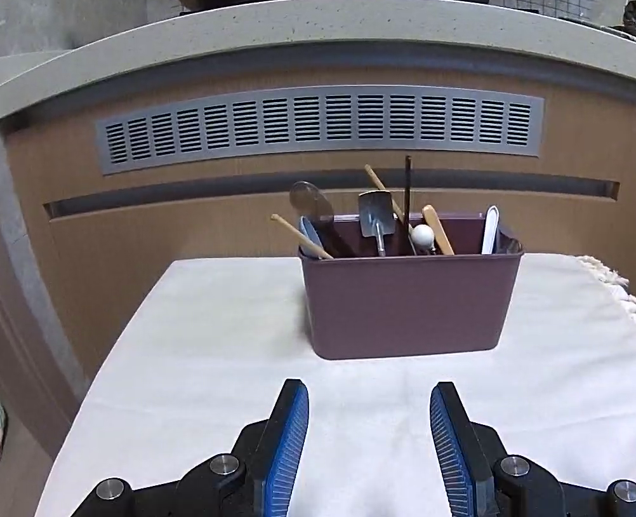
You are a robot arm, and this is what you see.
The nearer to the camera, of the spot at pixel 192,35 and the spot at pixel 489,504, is the spot at pixel 489,504.
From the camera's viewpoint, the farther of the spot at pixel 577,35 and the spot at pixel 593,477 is the spot at pixel 577,35.
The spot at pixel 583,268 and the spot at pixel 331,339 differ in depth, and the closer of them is the spot at pixel 331,339.
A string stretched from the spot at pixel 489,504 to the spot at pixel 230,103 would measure 0.466 meters.
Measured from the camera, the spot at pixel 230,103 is 0.437 meters away.
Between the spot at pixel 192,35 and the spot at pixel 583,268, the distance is 0.578 meters.
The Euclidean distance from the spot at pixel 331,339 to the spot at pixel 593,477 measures 0.245 meters.
